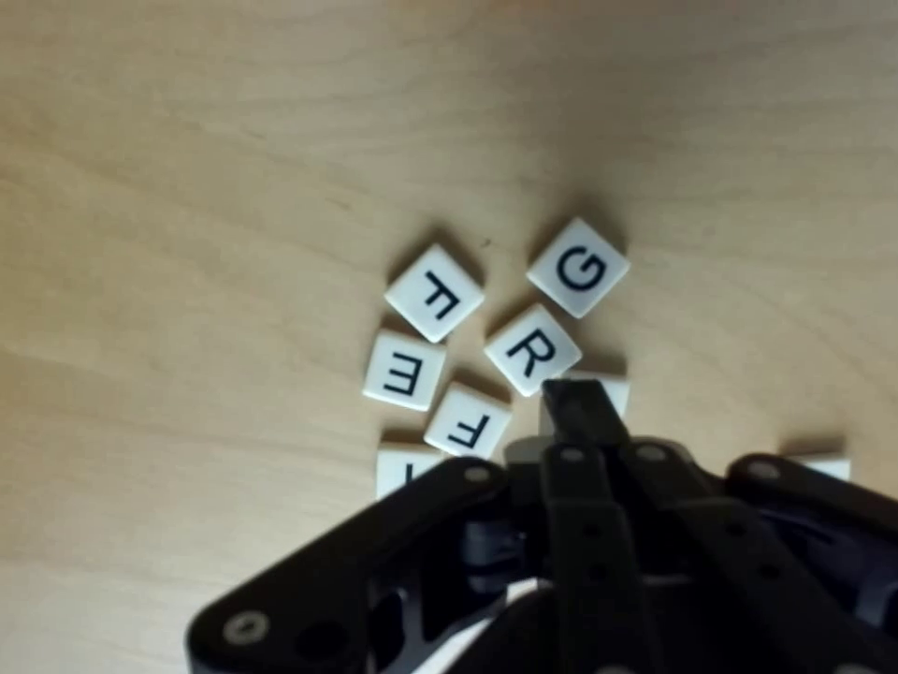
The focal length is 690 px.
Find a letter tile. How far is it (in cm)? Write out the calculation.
Pixel: (405, 370)
Edges: (369, 361), (438, 380)
Apparent size = sqrt((438 - 369)^2 + (380 - 361)^2) = 72 px
Physical size ≈ 1.9 cm
Depth = focal length * physical size / apparent size = 690 * 1.9 / 72 = 18.2 cm
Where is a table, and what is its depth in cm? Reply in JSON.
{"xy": [129, 374], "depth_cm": 18.5}
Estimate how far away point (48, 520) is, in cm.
20.3
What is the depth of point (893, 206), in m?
0.164
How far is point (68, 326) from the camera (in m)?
0.180
